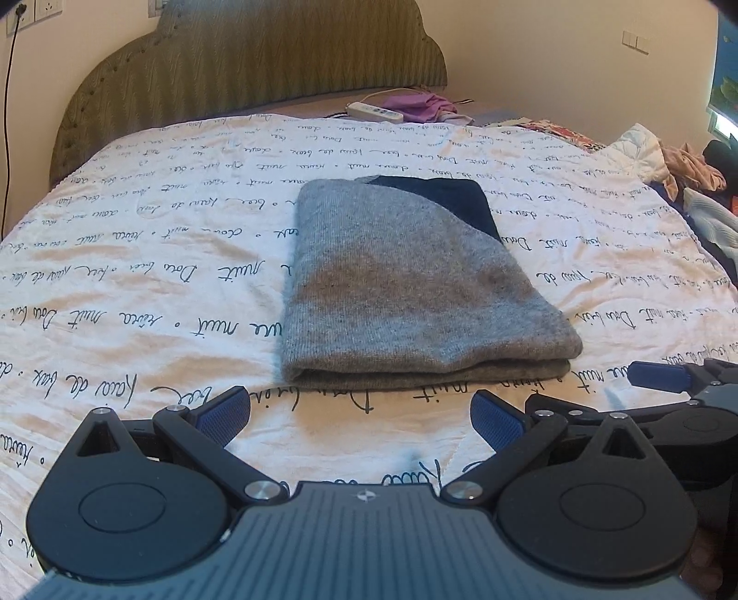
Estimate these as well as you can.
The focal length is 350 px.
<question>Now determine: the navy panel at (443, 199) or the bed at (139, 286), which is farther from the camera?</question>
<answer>For the navy panel at (443, 199) versus the bed at (139, 286), the deeper object is the navy panel.</answer>
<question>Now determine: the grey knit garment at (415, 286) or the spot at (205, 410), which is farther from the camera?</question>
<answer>For the grey knit garment at (415, 286) versus the spot at (205, 410), the deeper object is the grey knit garment at (415, 286).</answer>
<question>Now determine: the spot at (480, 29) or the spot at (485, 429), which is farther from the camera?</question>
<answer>For the spot at (480, 29) versus the spot at (485, 429), the deeper object is the spot at (480, 29).</answer>
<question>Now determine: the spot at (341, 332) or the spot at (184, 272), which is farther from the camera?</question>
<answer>For the spot at (341, 332) versus the spot at (184, 272), the deeper object is the spot at (184, 272).</answer>
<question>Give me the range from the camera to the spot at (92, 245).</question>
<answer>The spot at (92, 245) is at a depth of 29.3 centimeters.</answer>
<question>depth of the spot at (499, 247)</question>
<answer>Along the camera's viewing axis, the spot at (499, 247) is 27.6 centimeters out.</answer>
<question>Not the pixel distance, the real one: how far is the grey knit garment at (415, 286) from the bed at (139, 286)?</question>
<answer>The grey knit garment at (415, 286) and the bed at (139, 286) sit about 23.4 centimeters from each other.</answer>
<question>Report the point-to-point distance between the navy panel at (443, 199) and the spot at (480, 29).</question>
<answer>The 3D distance between the navy panel at (443, 199) and the spot at (480, 29) comes to 203.7 centimeters.</answer>
